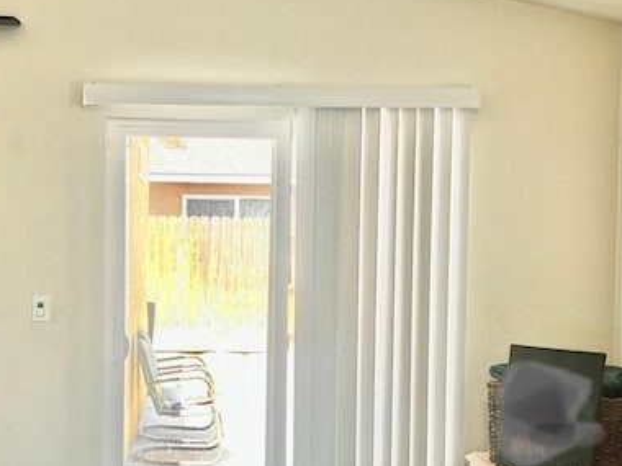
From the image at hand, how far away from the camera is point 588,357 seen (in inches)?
114

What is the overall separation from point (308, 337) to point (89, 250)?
96 centimetres

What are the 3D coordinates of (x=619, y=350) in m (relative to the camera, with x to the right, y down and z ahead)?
(1.23, 0.47, 3.37)

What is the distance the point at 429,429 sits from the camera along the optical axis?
131 inches

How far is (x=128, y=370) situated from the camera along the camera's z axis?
10.8ft

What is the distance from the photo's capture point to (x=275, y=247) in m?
3.35

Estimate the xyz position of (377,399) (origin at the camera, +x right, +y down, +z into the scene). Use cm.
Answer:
(27, 68, 331)

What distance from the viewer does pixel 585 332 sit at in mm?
3399

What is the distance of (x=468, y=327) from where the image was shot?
338 cm

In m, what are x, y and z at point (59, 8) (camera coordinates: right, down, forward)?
(-1.00, -0.90, 3.23)

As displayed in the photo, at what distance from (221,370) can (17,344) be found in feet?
2.77

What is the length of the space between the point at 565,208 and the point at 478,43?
0.75 meters

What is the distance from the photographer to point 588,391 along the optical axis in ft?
9.40

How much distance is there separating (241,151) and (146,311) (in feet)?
2.52

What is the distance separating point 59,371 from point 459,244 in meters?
1.70

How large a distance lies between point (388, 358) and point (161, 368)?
0.94m

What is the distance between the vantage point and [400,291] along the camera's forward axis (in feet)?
10.8

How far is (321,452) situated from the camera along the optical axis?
330cm
